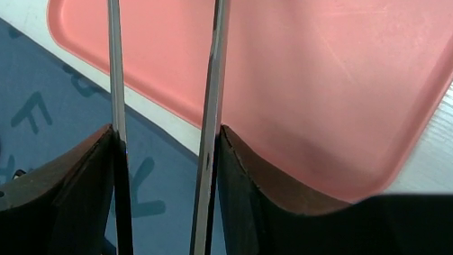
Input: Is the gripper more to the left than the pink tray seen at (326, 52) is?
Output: yes
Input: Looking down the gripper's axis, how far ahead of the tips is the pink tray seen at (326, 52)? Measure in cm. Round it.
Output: ~8 cm
